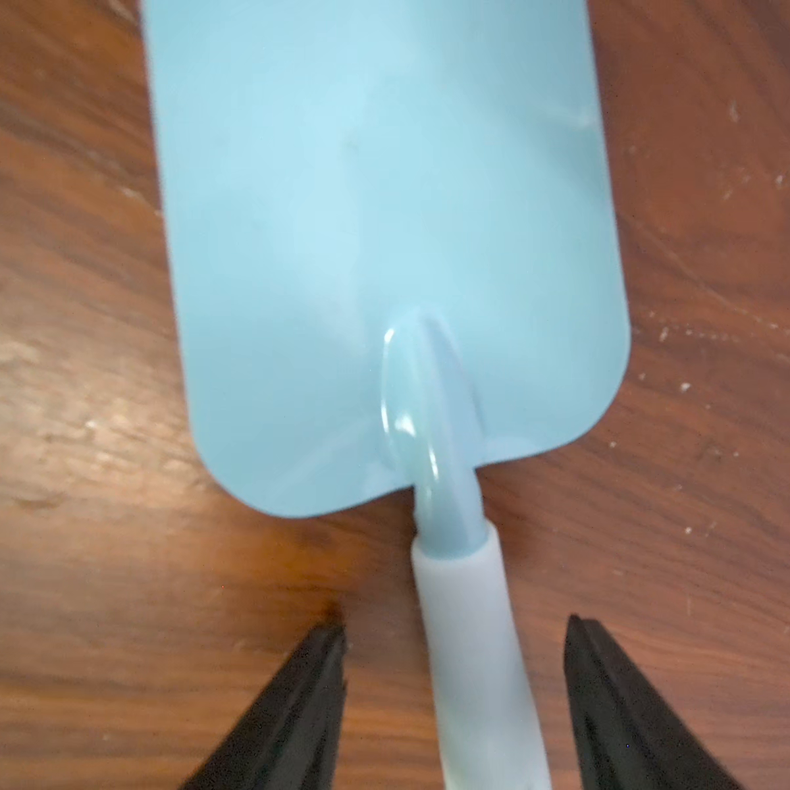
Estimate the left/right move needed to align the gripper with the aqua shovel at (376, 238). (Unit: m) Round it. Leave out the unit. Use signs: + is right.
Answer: -0.01
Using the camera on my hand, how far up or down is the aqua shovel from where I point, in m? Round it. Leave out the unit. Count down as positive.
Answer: -0.08
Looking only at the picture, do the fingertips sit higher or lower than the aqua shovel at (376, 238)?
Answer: lower
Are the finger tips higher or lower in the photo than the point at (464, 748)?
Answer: higher
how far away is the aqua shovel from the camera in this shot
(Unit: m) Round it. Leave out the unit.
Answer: 0.07
